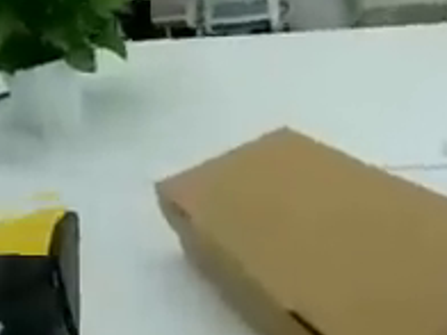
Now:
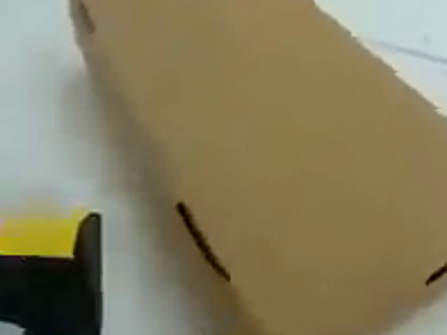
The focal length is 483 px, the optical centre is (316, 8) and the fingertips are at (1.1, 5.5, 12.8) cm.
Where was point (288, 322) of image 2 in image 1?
out of view
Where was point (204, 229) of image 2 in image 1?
[311, 320]
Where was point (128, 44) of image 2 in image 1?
[219, 221]
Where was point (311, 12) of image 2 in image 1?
[348, 162]
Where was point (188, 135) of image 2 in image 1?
[281, 269]
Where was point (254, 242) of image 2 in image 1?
[345, 319]
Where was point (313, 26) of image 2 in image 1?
[351, 172]
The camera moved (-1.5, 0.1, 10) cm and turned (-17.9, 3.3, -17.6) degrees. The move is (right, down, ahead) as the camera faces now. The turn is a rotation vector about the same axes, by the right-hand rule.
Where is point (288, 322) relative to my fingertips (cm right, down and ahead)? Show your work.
In image 1: out of view, so can't triangulate
Depth by eye ≈ 14.4 cm
Right of the camera ≈ -1.0 cm
Down from the camera ≈ 11.1 cm
From the fingertips = (right, down, depth) − fingertips = (-1.0, 11.1, 14.4) − (1.1, 5.5, 12.8) = (-2.1, 5.6, 1.6) cm
Would the fingertips close on that exact spot? no
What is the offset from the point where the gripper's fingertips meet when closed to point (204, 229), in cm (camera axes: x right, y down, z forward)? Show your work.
In image 1: (311, 320)
Lens distortion: too large to triangulate
Depth by eye ≈ 17.2 cm
Right of the camera ≈ -4.4 cm
Down from the camera ≈ 8.7 cm
From the fingertips = (right, down, depth) − fingertips = (-4.4, 8.7, 17.2) − (1.1, 5.5, 12.8) = (-5.5, 3.2, 4.4) cm
Would the fingertips close on that exact spot? no
